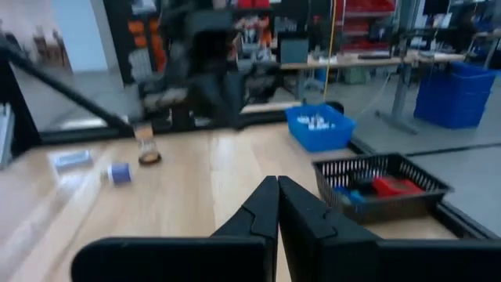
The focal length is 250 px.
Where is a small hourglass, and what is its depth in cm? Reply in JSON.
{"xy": [150, 157], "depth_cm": 52.2}
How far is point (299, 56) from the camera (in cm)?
207.7
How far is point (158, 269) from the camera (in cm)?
3.6
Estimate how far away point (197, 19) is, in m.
0.293
